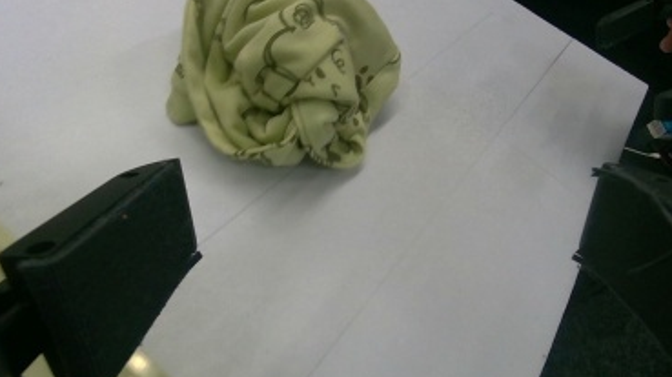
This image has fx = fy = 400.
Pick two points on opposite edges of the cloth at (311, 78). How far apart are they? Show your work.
True size ≈ 15.0 cm
Edges: (173, 71), (395, 83)
Apparent size = √((395 − 173)² + (83 − 71)²) = 222 px
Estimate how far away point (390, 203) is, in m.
0.27
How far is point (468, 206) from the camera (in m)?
0.29
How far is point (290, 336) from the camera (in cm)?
20.6
